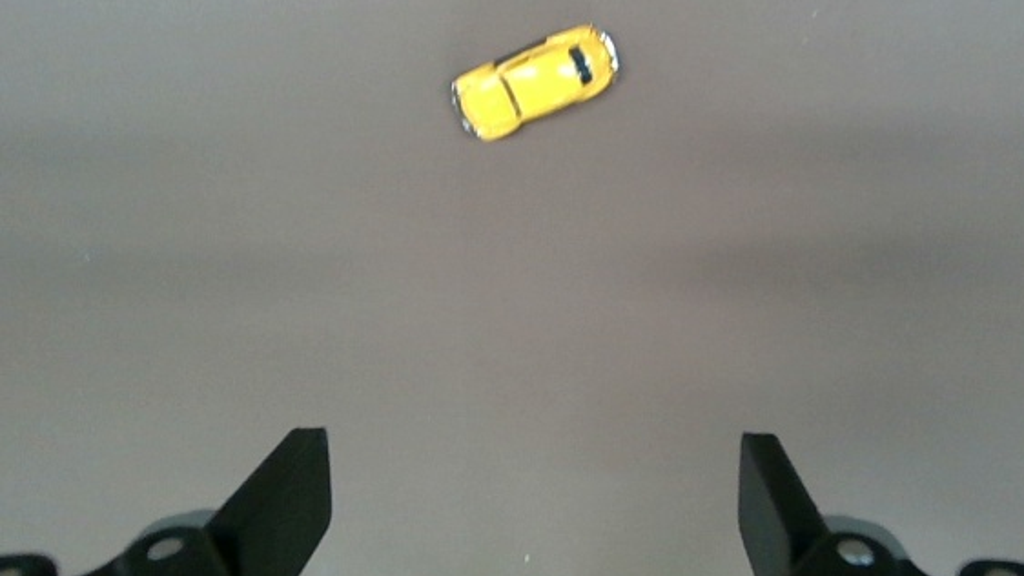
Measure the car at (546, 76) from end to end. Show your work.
Actual span ≈ 11.4 cm
Edges: (459, 115), (614, 47)
Span in the image = √((614 − 459)² + (115 − 47)²) = 169 px
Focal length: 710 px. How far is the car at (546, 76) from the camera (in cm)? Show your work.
Depth = focal length × actual span / span in the image = 710 × 11.4 / 169 = 47.9 cm
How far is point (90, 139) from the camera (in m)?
0.49
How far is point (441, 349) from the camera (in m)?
0.54
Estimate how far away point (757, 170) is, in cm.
50.8
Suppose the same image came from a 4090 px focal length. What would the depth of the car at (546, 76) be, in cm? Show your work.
Depth = focal length × actual span / span in the image = 4090 × 11.4 / 169 = 275.9 cm
